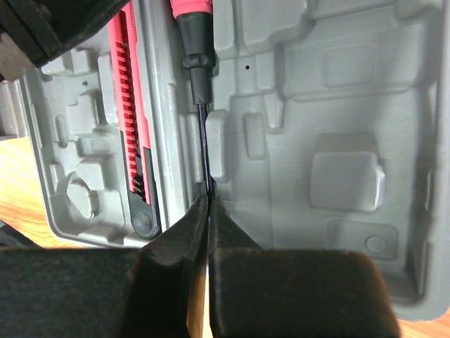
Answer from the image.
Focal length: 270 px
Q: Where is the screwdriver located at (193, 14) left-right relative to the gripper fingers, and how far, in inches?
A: 0.3 inches to the left
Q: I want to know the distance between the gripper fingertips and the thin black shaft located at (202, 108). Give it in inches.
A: 2.0 inches
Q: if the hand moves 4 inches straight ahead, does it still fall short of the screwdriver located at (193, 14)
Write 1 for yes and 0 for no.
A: 0
